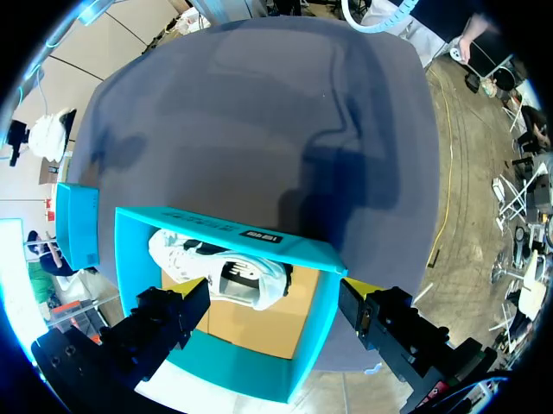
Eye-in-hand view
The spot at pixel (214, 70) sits thirty-five centimetres from the camera.
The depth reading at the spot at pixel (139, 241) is thirty centimetres.
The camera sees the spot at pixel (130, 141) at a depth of forty centimetres.
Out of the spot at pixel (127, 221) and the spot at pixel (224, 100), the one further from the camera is the spot at pixel (224, 100).
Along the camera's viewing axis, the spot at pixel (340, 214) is thirty-one centimetres out.
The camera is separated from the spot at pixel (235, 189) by thirty-four centimetres.
